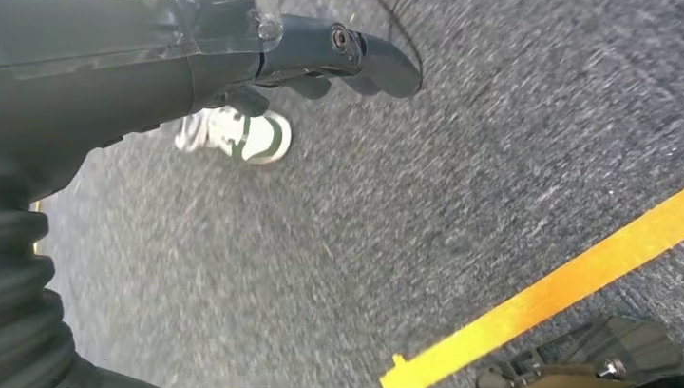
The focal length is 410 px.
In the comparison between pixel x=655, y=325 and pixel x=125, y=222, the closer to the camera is pixel x=655, y=325.
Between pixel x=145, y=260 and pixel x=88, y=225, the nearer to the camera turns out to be pixel x=145, y=260.
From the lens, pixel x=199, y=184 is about 742 mm away.
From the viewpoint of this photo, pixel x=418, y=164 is 534 mm away.
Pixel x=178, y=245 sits 755 mm from the camera.
